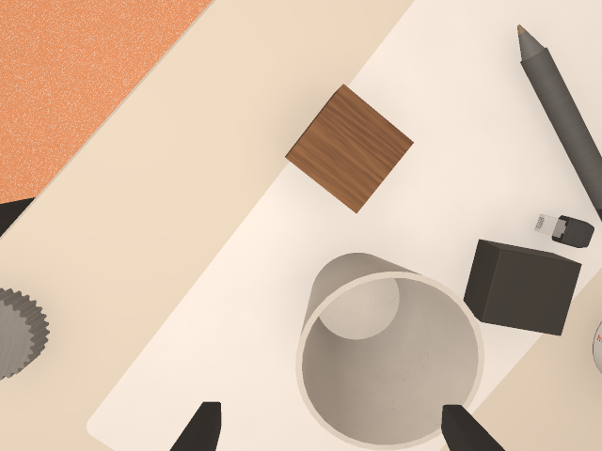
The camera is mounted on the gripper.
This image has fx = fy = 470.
Left or right of the claw is the marker?
The marker? right.
Horizontal and vertical move so the jaws point at the block located at (349, 148)? A rough figure will do.
1 inch right and 3 inches up, then it's aligned.
Is the block located at (520, 287) positioned to the left or right of the gripper in this frame?
Right.
Give the along-axis distance from the fingertip plane to the block located at (349, 148). A rough figure will do.
Estimated 6 inches.
